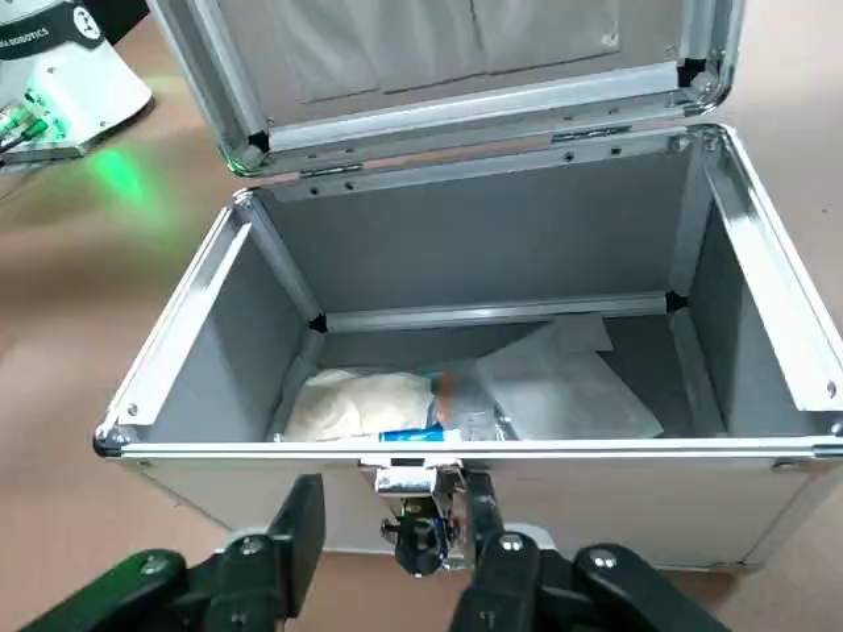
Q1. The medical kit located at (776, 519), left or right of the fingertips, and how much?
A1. right: 0.120m

